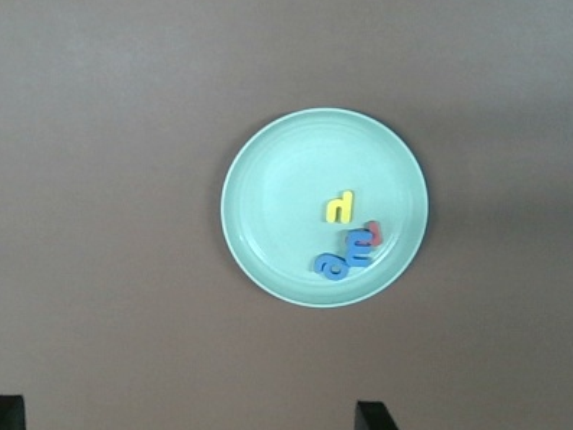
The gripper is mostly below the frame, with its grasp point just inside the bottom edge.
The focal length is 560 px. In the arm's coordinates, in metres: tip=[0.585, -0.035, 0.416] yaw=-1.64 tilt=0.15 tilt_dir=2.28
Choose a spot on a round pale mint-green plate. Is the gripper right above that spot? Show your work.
Round pale mint-green plate: at (311, 156)
Where the gripper would land: (259, 200)
Offset right in the image ≈ 0.052 m
Offset up in the image ≈ 0.045 m
Image right, in the arm's axes = (cos(yaw), sin(yaw)) = (cos(-1.64), sin(-1.64)) = (-0.069, -0.998)
Image up, in the arm's axes = (-sin(yaw), cos(yaw)) = (0.998, -0.069)
Move = offset right * image right + offset up * image up = 0.052 * (-0.069, -0.998) + 0.045 * (0.998, -0.069) = (0.041, -0.055) m
New position = tip + move = (0.585, -0.035) + (0.041, -0.055) = (0.626, -0.090) m
Distance to move = sqrt(0.041^2 + (-0.055)^2) = 0.069 m
Lined up (within 0.02 m)? 0.069 >= 0.02, so no
